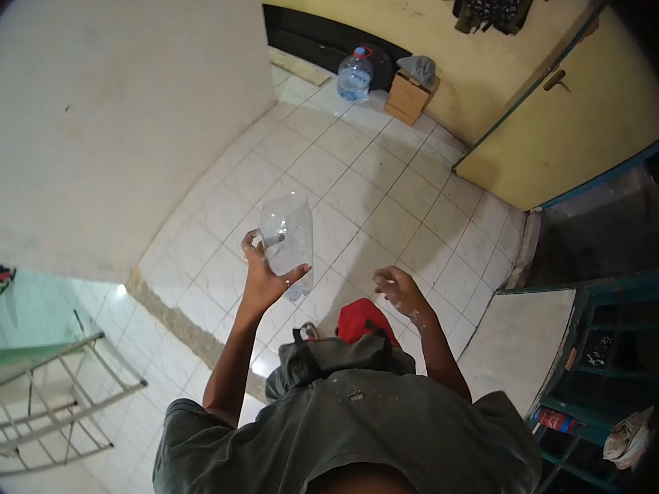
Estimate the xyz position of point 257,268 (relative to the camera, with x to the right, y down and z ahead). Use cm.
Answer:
(-11.6, 3.5, 39.4)

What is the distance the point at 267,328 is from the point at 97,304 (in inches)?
56.07

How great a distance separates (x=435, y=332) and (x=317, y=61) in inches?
89.13

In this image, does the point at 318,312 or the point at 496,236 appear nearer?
the point at 318,312

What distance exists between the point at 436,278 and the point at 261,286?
56.39 inches

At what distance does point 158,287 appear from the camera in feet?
4.53

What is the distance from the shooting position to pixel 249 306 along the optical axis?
0.38 metres

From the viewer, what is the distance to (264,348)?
1.40 m

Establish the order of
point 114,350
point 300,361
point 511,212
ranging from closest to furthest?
point 300,361 → point 114,350 → point 511,212

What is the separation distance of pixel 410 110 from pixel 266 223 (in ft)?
5.39

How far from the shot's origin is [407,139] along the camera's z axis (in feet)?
5.66

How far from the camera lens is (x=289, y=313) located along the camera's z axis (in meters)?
1.44

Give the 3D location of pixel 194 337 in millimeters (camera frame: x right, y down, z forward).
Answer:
(-830, 564, 1336)

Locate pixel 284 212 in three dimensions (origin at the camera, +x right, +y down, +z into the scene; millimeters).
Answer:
(-64, -51, 362)

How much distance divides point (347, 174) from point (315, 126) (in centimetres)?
44.8

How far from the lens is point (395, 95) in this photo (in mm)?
1511

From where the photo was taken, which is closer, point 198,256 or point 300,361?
point 300,361

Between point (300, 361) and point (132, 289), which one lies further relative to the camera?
point (132, 289)

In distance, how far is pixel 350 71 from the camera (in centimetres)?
155.4

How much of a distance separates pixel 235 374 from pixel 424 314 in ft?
1.12

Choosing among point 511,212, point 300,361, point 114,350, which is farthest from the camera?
point 511,212

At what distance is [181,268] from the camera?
4.607 ft

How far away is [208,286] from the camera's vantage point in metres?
1.41
